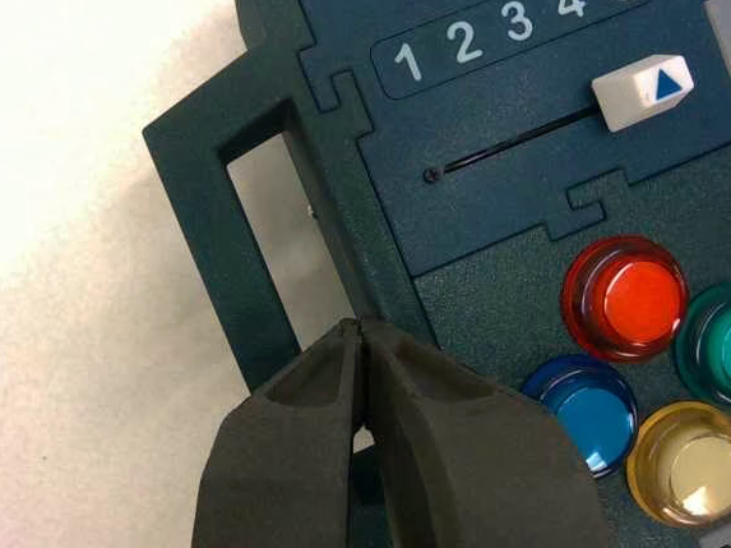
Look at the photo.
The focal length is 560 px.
**Question:** Let me know the depth of the white slider at pixel (x=643, y=91). I need it in mm. A rough figure will do. Format: JSON
**Answer:** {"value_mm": 126}

**Question:** Can I get the width of the white slider at pixel (x=643, y=91)? I need it in mm. A rough figure will do. Format: JSON
**Answer:** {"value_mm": 13}

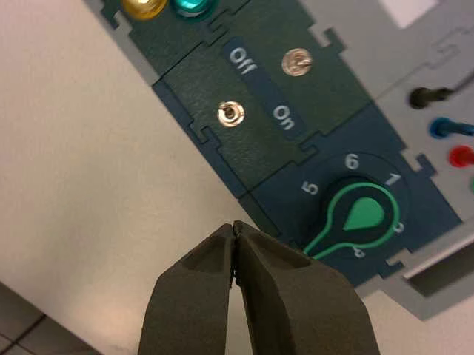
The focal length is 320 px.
**Question:** Let me know the depth of the green knob at pixel (x=363, y=214). I need it in mm. A rough figure will do. Format: JSON
**Answer:** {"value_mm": 189}

**Question:** Can I get the width of the top switch at pixel (x=296, y=61)? I need it in mm. A rough figure will do. Format: JSON
**Answer:** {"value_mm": 19}

